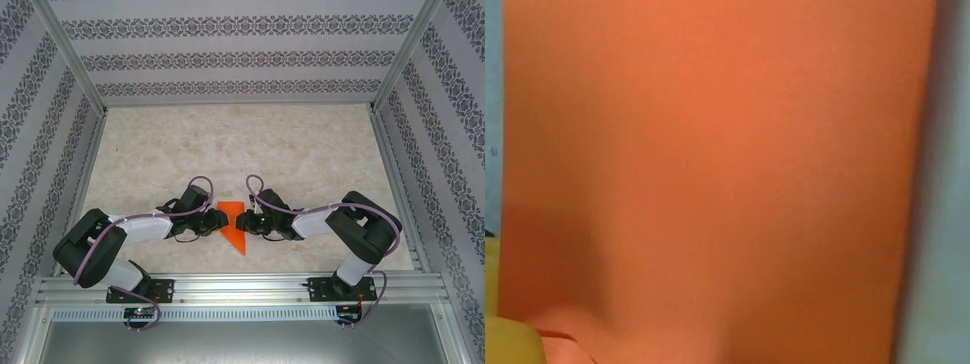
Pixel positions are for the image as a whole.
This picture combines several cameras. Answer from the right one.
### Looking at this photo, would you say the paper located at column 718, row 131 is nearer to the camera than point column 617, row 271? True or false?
true

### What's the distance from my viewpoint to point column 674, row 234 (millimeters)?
98 mm

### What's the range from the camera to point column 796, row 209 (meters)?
0.080 m

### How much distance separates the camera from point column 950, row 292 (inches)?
2.7 in

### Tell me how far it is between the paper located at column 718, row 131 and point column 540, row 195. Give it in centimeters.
5.6 cm

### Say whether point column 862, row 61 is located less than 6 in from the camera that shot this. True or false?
true

